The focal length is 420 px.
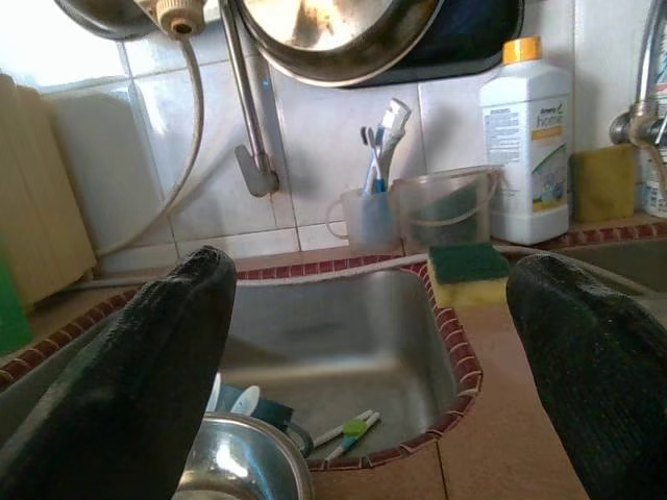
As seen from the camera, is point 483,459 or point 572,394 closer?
point 572,394

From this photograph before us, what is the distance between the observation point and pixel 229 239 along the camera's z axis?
2.052ft

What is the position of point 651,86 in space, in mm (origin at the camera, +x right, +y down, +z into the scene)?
(371, -184, 487)

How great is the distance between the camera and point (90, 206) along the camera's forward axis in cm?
63.3

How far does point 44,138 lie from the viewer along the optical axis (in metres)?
0.553

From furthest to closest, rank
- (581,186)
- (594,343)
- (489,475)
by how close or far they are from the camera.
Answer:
(581,186)
(489,475)
(594,343)

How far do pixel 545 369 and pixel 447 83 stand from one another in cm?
51.7

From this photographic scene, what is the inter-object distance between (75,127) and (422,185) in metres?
0.501

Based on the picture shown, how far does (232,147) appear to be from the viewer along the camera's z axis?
0.588 m

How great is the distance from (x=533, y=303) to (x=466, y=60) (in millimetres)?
487

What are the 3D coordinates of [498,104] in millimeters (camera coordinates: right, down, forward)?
(186, -158, 470)

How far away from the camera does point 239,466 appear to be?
8.25 inches

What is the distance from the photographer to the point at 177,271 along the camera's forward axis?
8.2 centimetres

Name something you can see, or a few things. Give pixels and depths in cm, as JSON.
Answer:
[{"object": "toothbrush cup", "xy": [367, 213], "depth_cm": 53.0}]

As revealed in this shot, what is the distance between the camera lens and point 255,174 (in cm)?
52.5

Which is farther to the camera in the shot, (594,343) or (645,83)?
(645,83)

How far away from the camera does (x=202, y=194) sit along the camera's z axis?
0.611m

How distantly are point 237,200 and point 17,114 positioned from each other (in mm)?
282
